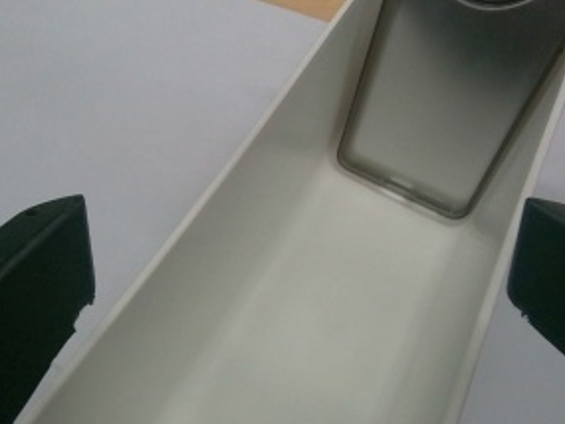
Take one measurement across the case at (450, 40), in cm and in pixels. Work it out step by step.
True size ≈ 8.1 cm
Edge pixels: (383, 0), (536, 91)
Size in the image = sqrt((536 - 383)^2 + (91 - 0)^2) = 178 px
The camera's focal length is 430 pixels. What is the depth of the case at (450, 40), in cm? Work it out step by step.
Distance = focal length * true size / size in the image = 430 * 8.1 / 178 = 19.6 cm
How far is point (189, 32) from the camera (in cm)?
35.1
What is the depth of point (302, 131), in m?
0.207
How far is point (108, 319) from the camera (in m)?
0.137
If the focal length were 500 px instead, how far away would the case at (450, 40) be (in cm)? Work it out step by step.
Distance = focal length * true size / size in the image = 500 * 8.1 / 178 = 22.8 cm
